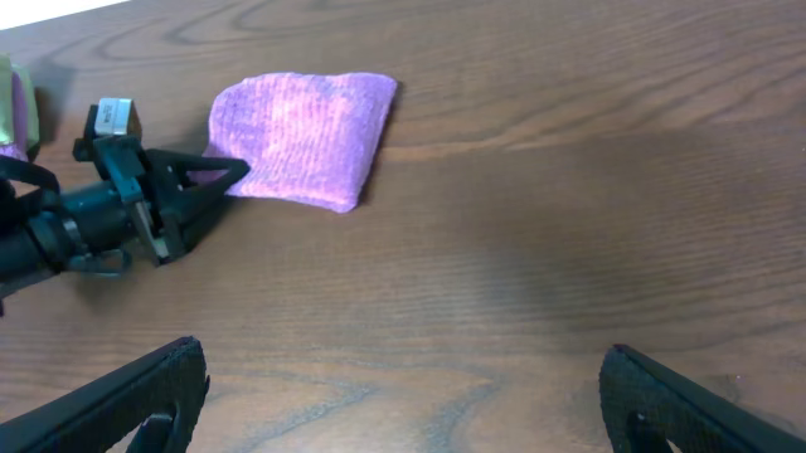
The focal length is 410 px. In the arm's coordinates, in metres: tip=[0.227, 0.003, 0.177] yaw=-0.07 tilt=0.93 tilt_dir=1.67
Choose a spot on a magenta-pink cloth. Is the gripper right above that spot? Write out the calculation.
Magenta-pink cloth: pixel (295, 121)
Where the gripper would land: (466, 414)
Gap right in the picture: about -0.131 m
Gap up in the picture: about 0.234 m
Picture right, in the arm's axes = (cos(yaw), sin(yaw)) = (cos(-0.07), sin(-0.07)) = (0.998, -0.070)
Picture up, in the arm's axes = (-sin(yaw), cos(yaw)) = (0.070, 0.998)
Move = gap right * picture right + gap up * picture up = -0.131 * (0.998, -0.070) + 0.234 * (0.070, 0.998) = (-0.114, 0.243) m
Target = tip + move = (0.227, 0.003) + (-0.114, 0.243) = (0.113, 0.246) m
Length of the move = sqrt((-0.114)^2 + 0.243^2) = 0.268 m
Lined up (within 0.02 m)? 0.268 >= 0.02, so no
